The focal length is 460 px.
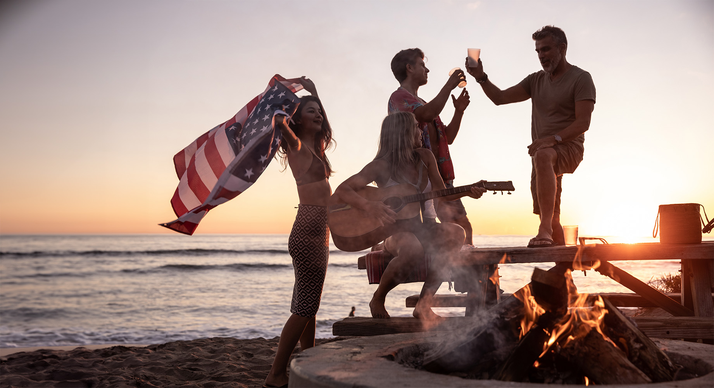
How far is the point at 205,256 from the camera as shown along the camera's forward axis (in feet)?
96.5

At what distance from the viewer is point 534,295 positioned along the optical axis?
222cm

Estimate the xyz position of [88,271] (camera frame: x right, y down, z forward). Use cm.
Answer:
(-1392, 399, 2359)

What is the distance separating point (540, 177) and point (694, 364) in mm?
2003

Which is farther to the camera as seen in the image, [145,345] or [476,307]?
[145,345]

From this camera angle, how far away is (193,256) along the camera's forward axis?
29.5m

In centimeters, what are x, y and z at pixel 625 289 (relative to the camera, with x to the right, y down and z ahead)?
(743, 264, 1259)

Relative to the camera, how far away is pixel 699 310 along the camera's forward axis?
152 inches

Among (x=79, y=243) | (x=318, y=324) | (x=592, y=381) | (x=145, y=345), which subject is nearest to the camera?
(x=592, y=381)

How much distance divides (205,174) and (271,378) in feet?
6.28

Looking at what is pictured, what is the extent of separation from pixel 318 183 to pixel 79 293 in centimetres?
1582

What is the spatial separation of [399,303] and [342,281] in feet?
19.7

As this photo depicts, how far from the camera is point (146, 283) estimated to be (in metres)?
18.5

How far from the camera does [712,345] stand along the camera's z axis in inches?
96.5

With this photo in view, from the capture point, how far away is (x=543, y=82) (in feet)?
14.5

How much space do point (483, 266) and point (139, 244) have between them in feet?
137

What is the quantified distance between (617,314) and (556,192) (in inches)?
84.9

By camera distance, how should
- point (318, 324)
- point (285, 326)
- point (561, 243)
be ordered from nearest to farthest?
point (285, 326) < point (561, 243) < point (318, 324)

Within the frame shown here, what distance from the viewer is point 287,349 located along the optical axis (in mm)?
3326

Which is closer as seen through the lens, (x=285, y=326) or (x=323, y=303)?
(x=285, y=326)

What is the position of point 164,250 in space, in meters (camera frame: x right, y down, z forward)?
(-14.14, 4.12, 33.44)

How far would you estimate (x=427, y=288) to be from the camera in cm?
364

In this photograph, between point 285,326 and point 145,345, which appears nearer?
point 285,326
